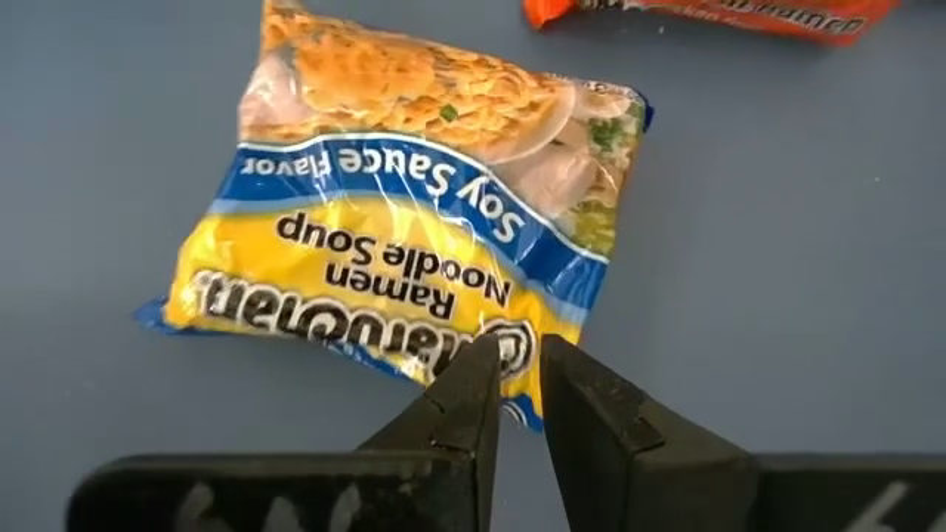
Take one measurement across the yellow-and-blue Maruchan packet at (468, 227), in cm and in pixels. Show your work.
Physical size: about 10.9 cm
Endpoints: (231, 165), (607, 264)
Size in the image = sqrt((607 - 231)^2 + (264 - 165)^2) = 389 px
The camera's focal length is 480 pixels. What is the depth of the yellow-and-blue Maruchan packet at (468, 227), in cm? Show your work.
Depth = focal length * physical size / size in the image = 480 * 10.9 / 389 = 13.4 cm
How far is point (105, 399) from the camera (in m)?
0.156
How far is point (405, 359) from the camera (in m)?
0.132
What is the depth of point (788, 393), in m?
0.165
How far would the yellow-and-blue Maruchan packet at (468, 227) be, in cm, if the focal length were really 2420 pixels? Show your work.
Depth = focal length * physical size / size in the image = 2420 * 10.9 / 389 = 67.8 cm
